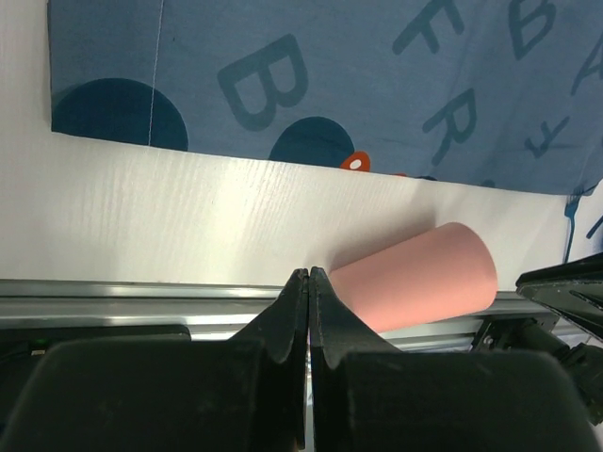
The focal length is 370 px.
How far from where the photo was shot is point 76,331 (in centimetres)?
25.4

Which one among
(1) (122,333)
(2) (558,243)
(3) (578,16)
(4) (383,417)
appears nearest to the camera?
(4) (383,417)

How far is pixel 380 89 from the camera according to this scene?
27.2 cm

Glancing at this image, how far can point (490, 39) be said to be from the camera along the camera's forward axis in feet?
0.962

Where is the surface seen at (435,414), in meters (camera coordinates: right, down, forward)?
(0.011, 0.015, 0.030)

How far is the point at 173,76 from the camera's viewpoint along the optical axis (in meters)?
0.210

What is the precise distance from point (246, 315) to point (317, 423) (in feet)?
0.858

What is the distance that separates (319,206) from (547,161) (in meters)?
0.281

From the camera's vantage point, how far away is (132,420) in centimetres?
3.0

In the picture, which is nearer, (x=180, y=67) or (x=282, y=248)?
(x=180, y=67)

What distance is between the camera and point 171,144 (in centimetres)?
22.5

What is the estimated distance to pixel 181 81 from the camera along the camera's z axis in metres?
0.212

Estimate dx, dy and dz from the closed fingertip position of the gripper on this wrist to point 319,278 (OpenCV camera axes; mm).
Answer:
(4, -1, -20)

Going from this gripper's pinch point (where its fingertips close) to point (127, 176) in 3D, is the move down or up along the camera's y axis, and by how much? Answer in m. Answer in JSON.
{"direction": "up", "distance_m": 0.050}

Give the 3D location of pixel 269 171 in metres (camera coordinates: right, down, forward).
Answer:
(-0.026, -0.039, 0.266)

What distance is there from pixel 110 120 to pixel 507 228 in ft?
1.383

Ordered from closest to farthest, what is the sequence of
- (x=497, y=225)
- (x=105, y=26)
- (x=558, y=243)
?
1. (x=105, y=26)
2. (x=497, y=225)
3. (x=558, y=243)

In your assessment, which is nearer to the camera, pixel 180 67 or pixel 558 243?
pixel 180 67

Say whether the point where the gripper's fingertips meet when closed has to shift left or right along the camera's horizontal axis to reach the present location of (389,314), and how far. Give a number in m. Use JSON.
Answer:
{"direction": "right", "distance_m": 0.067}

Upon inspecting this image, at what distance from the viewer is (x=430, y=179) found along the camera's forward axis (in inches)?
13.30

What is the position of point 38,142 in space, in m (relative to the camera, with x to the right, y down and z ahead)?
(-0.146, -0.046, 0.198)

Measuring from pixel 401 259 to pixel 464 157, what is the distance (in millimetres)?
118

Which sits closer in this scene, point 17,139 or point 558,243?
point 17,139

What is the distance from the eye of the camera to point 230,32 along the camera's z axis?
0.693 ft

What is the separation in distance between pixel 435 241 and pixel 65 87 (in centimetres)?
28.4

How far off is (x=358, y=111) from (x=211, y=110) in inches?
4.27

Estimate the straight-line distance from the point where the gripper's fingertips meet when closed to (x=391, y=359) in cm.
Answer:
11.7
